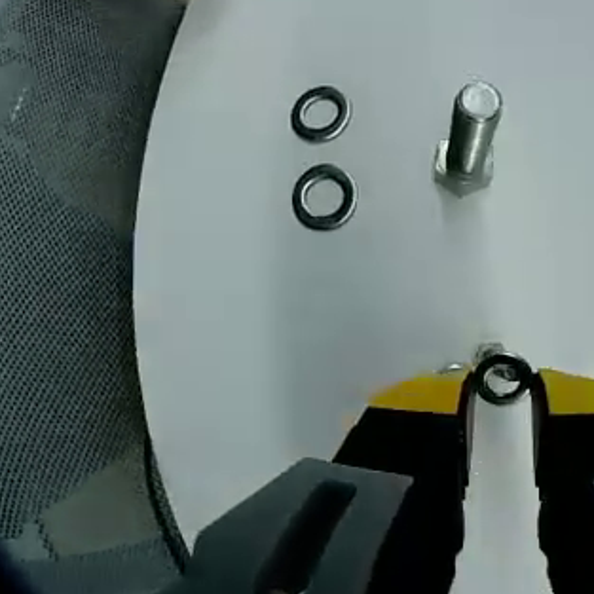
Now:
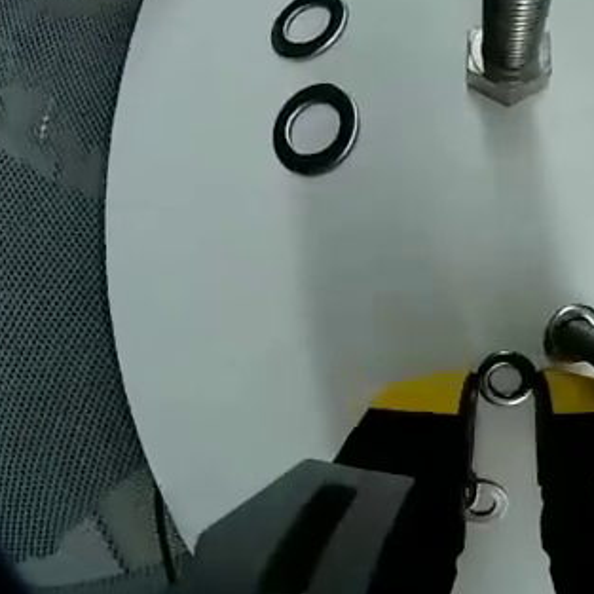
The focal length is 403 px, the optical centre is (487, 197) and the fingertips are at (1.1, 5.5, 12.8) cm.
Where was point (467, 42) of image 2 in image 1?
[436, 149]
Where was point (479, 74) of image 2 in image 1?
[442, 174]
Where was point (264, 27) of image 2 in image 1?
[283, 107]
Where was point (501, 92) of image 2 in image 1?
[457, 187]
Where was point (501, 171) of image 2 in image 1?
[453, 245]
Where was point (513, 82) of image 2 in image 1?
[466, 182]
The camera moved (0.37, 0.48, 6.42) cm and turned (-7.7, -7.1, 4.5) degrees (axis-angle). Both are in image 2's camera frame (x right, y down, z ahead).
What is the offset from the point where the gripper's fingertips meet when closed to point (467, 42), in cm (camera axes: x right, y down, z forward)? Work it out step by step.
Same point in image 1: (436, 149)
Lens distortion: too large to triangulate
Estimated depth ≈ 14.9 cm
Right of the camera ≈ -0.8 cm
Down from the camera ≈ -6.1 cm
From the fingertips = (right, down, depth) - fingertips = (-0.8, -6.1, 14.9) - (1.1, 5.5, 12.8) = (-1.9, -11.6, 2.1) cm
Is that point where the fingertips would close? no
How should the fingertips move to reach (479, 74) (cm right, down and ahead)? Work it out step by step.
Same point in image 1: (442, 174)
Lens distortion: small
Without the rotation = (442, 174) rotated by (7.7, 7.1, -4.5) degrees = (488, 121)
Disparity in y = 121 - 74 = 47 px
Pixels from centre = 121 - 197 = -76 px
Depth = (focal length · move down - pixels from centre · move ahead) / disparity = (403 · 0.48 - (-76) · 6.42) / 47 = (193.44 - (-487.92)) / 47 = 681.36 / 47 = 14.5 cm
Right of the camera ≈ -0.3 cm
Down from the camera ≈ -4.6 cm
From the fingertips = (right, down, depth) - fingertips = (-0.3, -4.6, 14.5) - (1.1, 5.5, 12.8) = (-1.4, -10.1, 1.7) cm
Is that point where the fingertips would close? no
